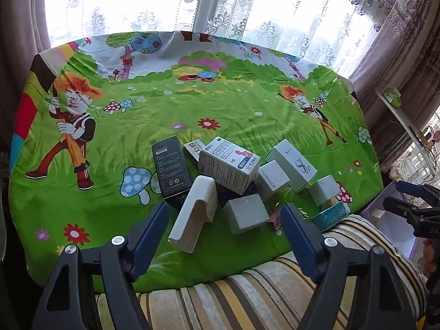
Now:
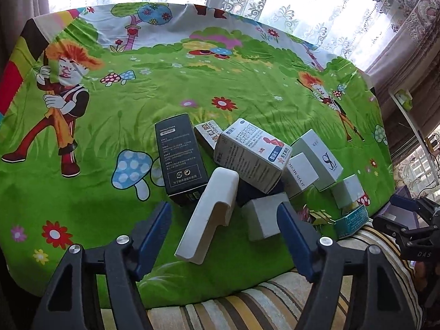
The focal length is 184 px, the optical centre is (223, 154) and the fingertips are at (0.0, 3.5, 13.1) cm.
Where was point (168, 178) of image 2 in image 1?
[162, 186]
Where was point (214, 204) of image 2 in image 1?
[194, 202]
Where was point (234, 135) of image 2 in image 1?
[211, 150]
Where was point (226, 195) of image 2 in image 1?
[204, 196]
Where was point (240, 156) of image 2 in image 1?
[217, 166]
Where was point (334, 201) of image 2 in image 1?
[312, 200]
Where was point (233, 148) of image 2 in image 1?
[211, 160]
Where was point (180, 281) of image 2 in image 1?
[176, 267]
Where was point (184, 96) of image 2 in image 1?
[174, 120]
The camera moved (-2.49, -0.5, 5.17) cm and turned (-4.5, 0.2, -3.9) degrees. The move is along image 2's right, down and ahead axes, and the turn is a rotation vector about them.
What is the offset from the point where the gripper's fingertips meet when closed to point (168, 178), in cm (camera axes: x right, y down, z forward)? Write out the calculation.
Same point in image 1: (162, 186)
Lens distortion: small
Without the rotation = (162, 186) rotated by (4.5, -0.2, 3.9) degrees = (160, 167)
Shift in y = 167 − 178 = -11 px
Pixels from centre = 167 − 154 = 13 px
Depth = (focal length × move down − pixels from centre × move ahead) / shift = (184 × (-0.5) − 13 × 5.17) / (-11) = (-92 − 67.21) / (-11) = -159.21 / (-11) = 14.5 cm
Right of the camera ≈ -4.6 cm
Down from the camera ≈ 2.0 cm
Offset = (right, down, depth) − fingertips = (-4.6, 2.0, 14.5) − (0.0, 3.5, 13.1) = (-4.6, -1.5, 1.4) cm
Is that point where the fingertips would close? no
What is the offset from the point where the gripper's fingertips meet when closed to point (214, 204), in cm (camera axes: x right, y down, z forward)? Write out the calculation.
Same point in image 1: (194, 202)
Lens distortion: small
Without the rotation = (194, 202) rotated by (4.5, -0.2, 3.9) degrees = (191, 185)
Shift in x = 191 − 214 = -23 px
Pixels from centre = 191 − 223 = -32 px
Depth = (focal length × move right − pixels from centre × move ahead) / shift = (184 × (-2.49) − (-32) × 5.17) / (-23) = (-458.16 − (-165.44)) / (-23) = -292.72 / (-23) = 12.7 cm
Right of the camera = (x − centre x) × depth / focal length = (214 − 223) × 12.7 / 184 = -0.6 cm
Down from the camera = (y − centre y) × depth / focal length = (204 − 154) × 12.7 / 184 = 3.5 cm
Offset = (right, down, depth) − fingertips = (-0.6, 3.5, 12.7) − (0.0, 3.5, 13.1) = (-0.6, 0.0, -0.4) cm
Is that point where the fingertips would close? yes
